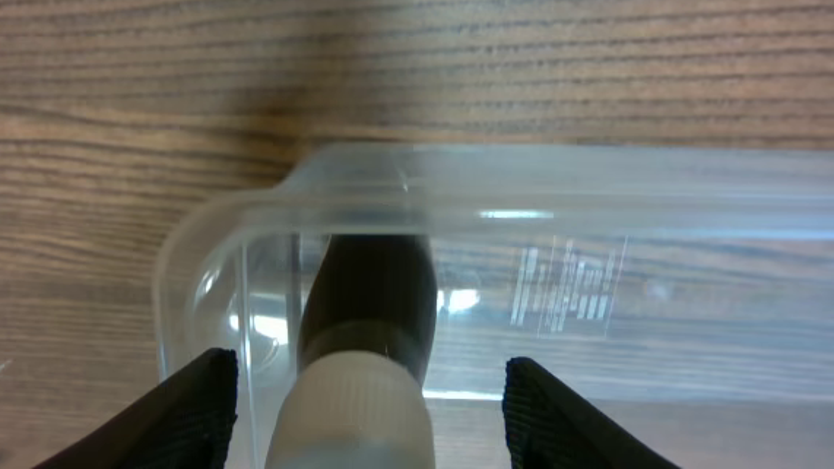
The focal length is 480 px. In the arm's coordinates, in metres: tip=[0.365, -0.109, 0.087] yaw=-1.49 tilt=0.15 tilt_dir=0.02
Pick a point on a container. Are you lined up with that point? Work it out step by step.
Container: at (634, 259)
Where the gripper would land: (364, 222)
Gap right in the image ≈ 0.108 m
Gap up in the image ≈ -0.016 m
Image right, in the arm's axes = (cos(yaw), sin(yaw)) = (cos(-1.49), sin(-1.49)) = (0.081, -0.997)
Image up, in the arm's axes = (-sin(yaw), cos(yaw)) = (0.997, 0.081)
Move = gap right × image right + gap up × image up = 0.108 × (0.081, -0.997) + (-0.016) × (0.997, 0.081) = (-0.007, -0.109) m
New position = tip + move = (0.365, -0.109) + (-0.007, -0.109) = (0.358, -0.218) m
Length of the move = √((-0.007)² + (-0.109)²) = 0.109 m
Lined up (within 0.02 m)? 0.109 ≥ 0.02, so no
